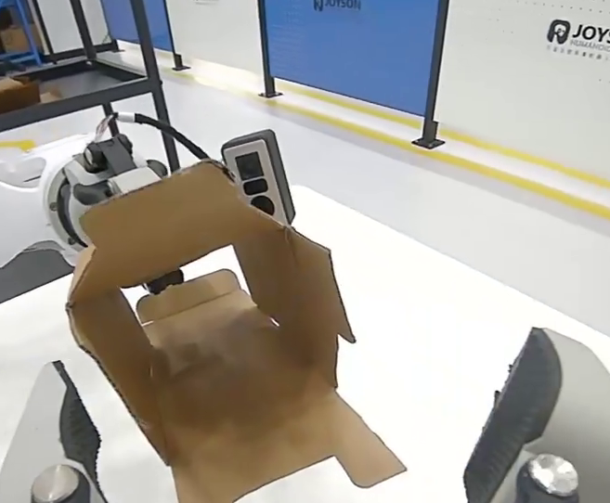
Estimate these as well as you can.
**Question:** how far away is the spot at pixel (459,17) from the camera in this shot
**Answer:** approximately 7.4 ft

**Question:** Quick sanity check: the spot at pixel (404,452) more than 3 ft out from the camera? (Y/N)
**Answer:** N

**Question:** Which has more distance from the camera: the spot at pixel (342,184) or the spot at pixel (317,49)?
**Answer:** the spot at pixel (317,49)

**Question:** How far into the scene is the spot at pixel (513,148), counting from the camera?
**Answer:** approximately 7.6 ft

